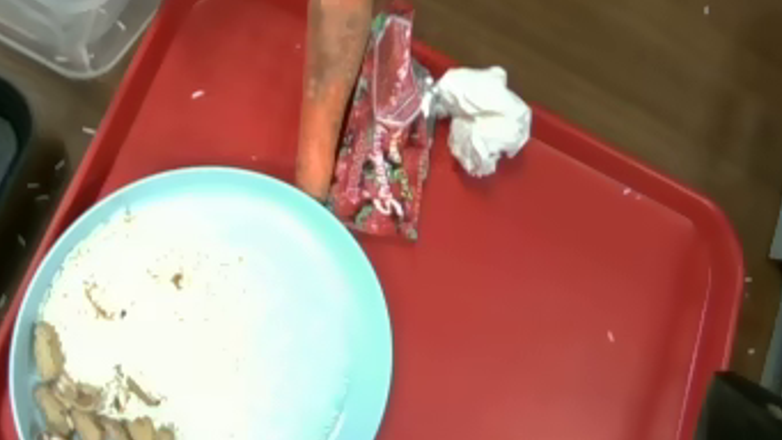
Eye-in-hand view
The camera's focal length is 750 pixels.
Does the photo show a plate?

yes

